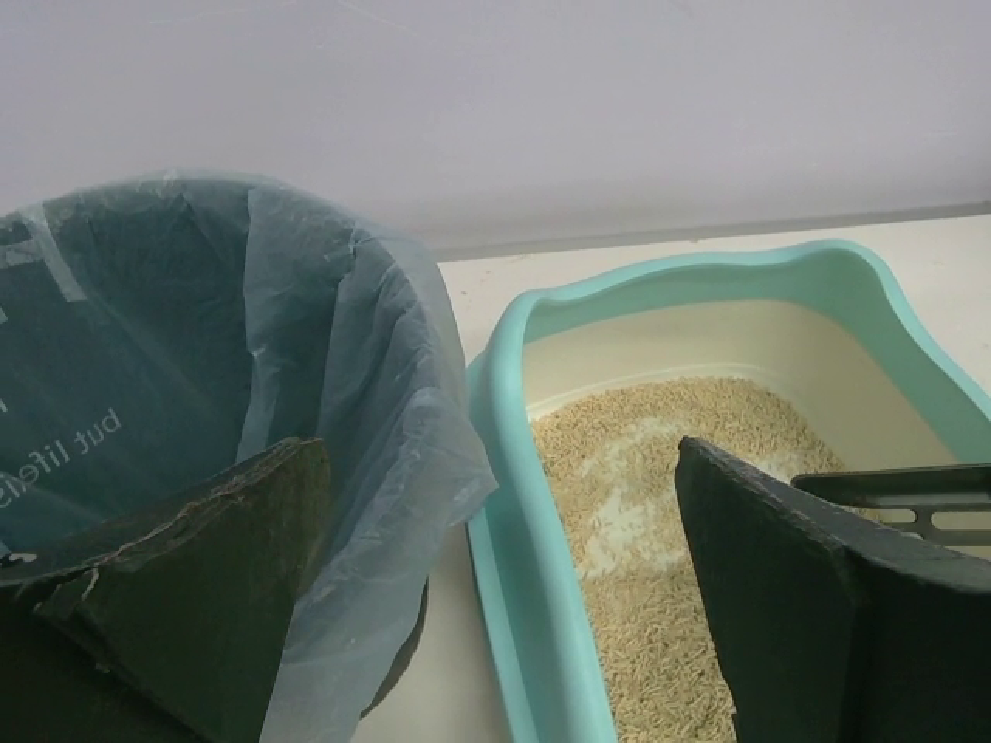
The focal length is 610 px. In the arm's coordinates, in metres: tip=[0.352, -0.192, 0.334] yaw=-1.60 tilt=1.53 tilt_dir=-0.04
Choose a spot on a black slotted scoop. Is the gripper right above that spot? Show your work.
Black slotted scoop: at (926, 502)
Going straight down, the gripper lands at: (480, 692)
Error right in the image ~ 0.192 m
Error up in the image ~ 0.041 m
Image right, in the arm's axes = (cos(yaw), sin(yaw)) = (cos(-1.60), sin(-1.60)) = (-0.029, -1.000)
Image up, in the arm's axes = (-sin(yaw), cos(yaw)) = (1.000, -0.029)
Move = error right * image right + error up * image up = 0.192 * (-0.029, -1.000) + 0.041 * (1.000, -0.029) = (0.035, -0.193) m
New position = tip + move = (0.352, -0.192) + (0.035, -0.193) = (0.387, -0.385) m
Length of the move = sqrt(0.035**2 + (-0.193)**2) = 0.196 m
Lined up (within 0.02 m)? 0.196 >= 0.02, so no
